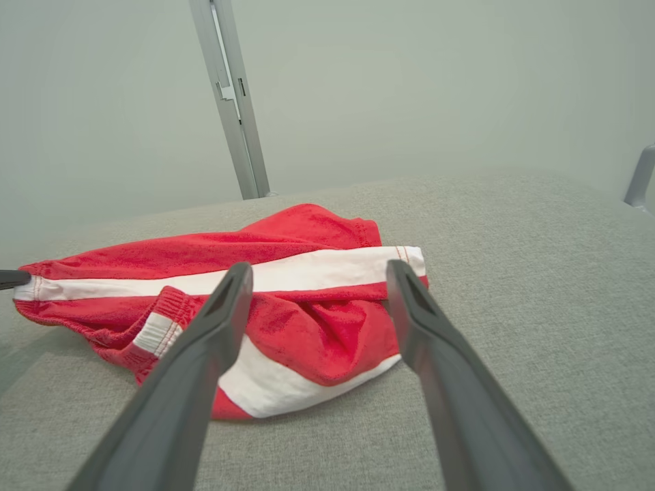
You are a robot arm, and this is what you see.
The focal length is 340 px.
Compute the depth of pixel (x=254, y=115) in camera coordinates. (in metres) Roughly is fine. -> 0.74 m.
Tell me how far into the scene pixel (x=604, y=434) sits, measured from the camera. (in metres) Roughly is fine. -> 0.18 m.
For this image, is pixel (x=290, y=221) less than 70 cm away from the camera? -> Yes.
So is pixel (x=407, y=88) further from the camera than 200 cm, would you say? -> No.
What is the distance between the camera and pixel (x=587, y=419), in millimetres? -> 191 mm.
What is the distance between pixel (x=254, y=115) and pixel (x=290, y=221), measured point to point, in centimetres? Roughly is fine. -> 51 cm.
